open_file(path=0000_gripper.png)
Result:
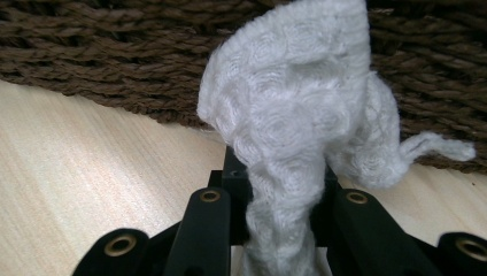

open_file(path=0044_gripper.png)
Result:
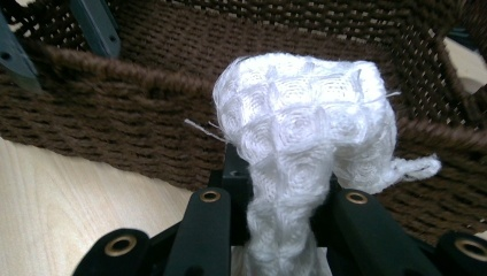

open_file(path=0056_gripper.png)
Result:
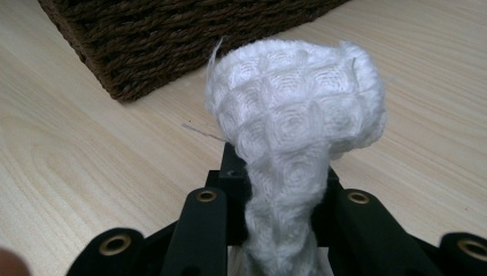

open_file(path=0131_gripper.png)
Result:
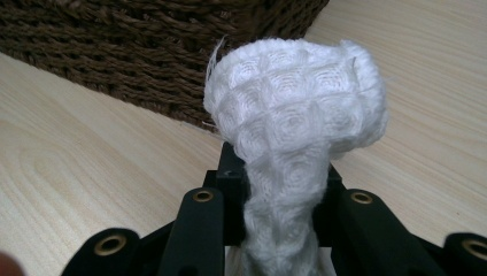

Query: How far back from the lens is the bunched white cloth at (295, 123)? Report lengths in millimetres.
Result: 66 mm
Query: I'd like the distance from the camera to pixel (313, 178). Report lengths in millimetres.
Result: 67 mm
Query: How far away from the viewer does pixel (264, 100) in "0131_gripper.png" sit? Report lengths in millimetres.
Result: 70 mm
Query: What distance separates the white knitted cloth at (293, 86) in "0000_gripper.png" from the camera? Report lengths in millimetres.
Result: 62 mm
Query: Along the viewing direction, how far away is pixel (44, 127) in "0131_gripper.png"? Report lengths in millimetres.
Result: 170 mm
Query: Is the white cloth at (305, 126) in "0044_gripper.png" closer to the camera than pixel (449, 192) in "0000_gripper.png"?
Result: yes
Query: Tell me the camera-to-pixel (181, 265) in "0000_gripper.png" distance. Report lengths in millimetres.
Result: 47 mm
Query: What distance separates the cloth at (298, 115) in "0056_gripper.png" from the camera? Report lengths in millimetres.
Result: 66 mm
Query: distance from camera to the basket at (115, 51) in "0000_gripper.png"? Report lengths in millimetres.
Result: 86 mm
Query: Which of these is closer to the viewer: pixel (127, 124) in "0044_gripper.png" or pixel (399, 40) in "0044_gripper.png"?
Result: pixel (127, 124) in "0044_gripper.png"
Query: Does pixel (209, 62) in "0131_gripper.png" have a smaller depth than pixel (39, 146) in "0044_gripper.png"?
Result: yes
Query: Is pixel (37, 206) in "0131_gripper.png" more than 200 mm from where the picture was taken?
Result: no
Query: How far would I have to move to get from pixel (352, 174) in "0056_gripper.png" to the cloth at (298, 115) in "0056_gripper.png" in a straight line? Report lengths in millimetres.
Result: 113 mm
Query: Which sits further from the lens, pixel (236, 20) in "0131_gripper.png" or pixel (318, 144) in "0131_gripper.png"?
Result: pixel (236, 20) in "0131_gripper.png"
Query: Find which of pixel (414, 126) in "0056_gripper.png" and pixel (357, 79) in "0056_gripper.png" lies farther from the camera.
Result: pixel (414, 126) in "0056_gripper.png"
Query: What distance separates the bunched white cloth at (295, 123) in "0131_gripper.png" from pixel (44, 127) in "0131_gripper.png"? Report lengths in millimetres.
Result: 183 mm
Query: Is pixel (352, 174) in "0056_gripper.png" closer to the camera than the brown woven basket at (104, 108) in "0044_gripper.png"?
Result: no
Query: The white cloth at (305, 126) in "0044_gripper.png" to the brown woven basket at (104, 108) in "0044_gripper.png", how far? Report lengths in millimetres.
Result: 119 mm
